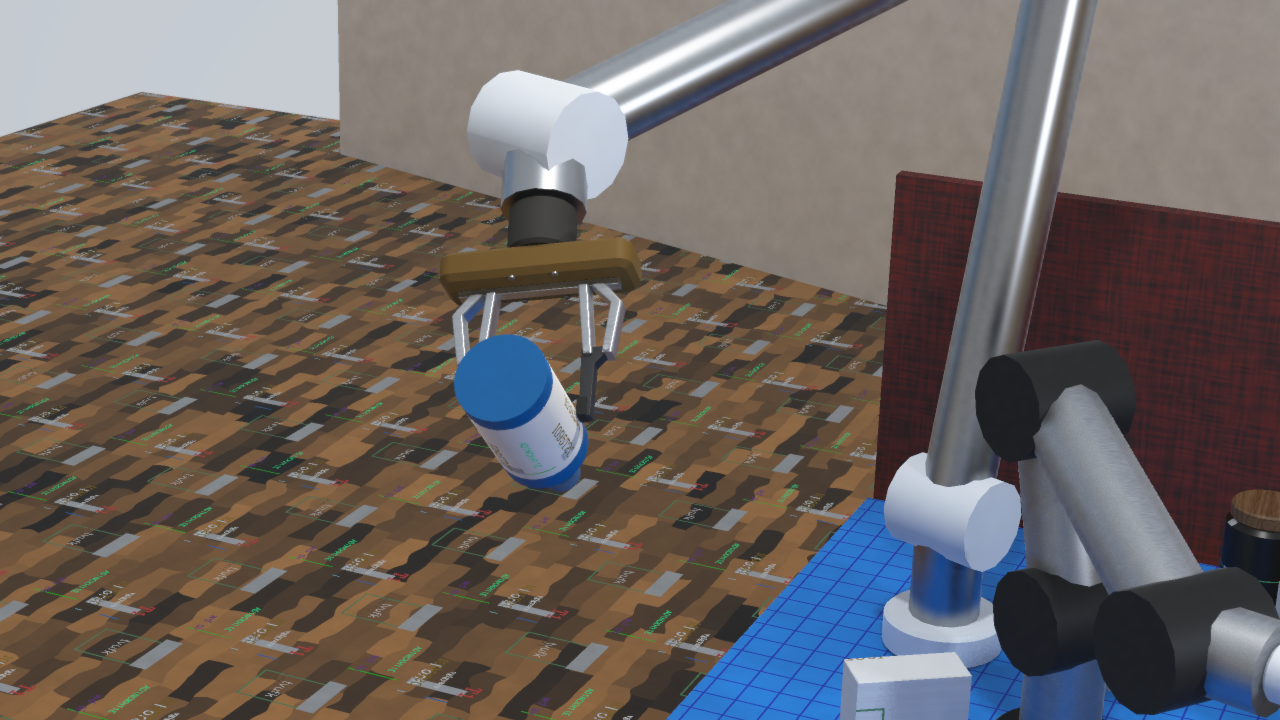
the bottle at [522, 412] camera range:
1.54 metres
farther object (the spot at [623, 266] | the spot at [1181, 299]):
the spot at [1181, 299]
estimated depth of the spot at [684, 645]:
3.86 metres
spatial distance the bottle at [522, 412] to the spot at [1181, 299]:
1.00 metres
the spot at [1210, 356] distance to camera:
2.30 metres
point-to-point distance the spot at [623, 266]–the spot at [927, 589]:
0.57 metres
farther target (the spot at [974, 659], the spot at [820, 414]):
the spot at [820, 414]
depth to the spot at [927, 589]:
2.06 metres
